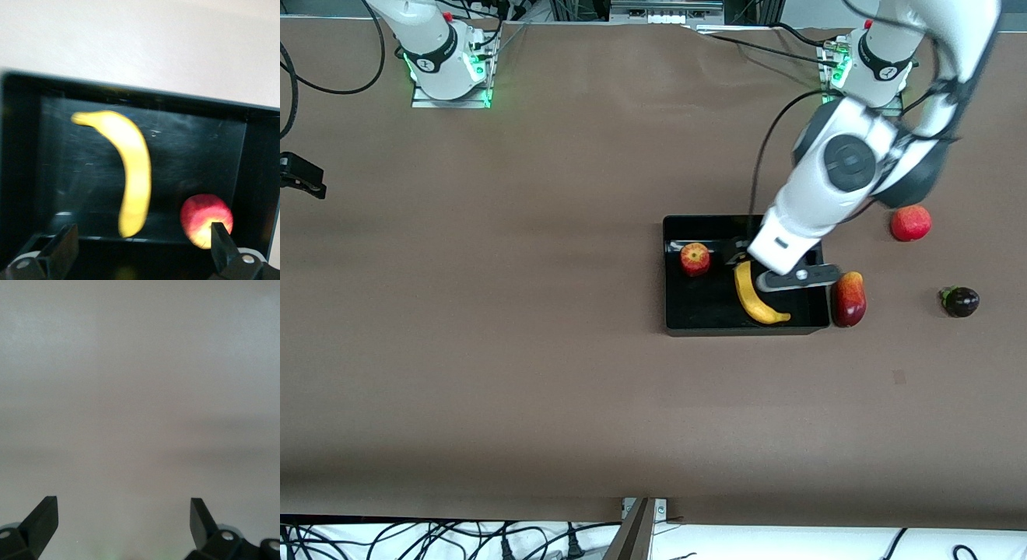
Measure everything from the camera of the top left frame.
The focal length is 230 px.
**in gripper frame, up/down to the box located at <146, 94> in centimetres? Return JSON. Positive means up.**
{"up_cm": 10.8}

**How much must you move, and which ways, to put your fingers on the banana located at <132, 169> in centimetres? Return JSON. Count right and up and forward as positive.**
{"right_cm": -2.7, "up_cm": 1.4, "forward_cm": 14.1}

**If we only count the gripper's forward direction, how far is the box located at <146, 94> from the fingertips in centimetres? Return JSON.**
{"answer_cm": 9.4}

